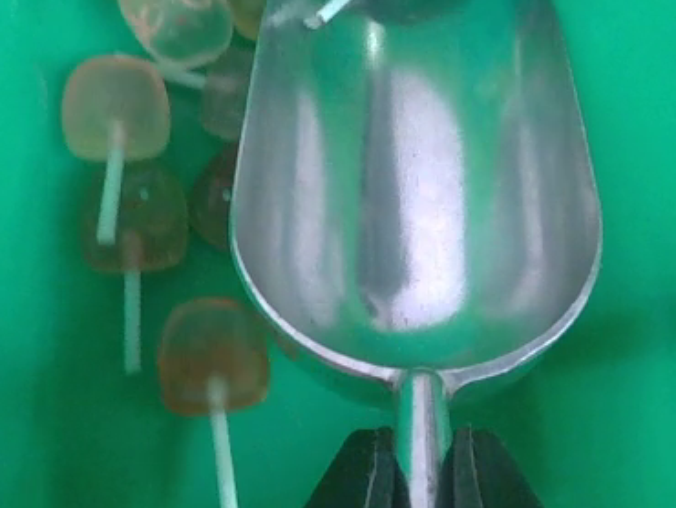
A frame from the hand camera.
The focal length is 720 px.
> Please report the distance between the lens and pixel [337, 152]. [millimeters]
approx. 126 mm
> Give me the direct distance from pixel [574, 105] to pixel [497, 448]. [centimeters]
approx. 6.7 cm
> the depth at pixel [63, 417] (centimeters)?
approx. 14.3 cm
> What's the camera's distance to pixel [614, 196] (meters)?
approx. 0.120 m
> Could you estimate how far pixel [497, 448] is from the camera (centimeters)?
approx. 8.3 cm
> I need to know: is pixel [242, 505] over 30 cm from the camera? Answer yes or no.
no
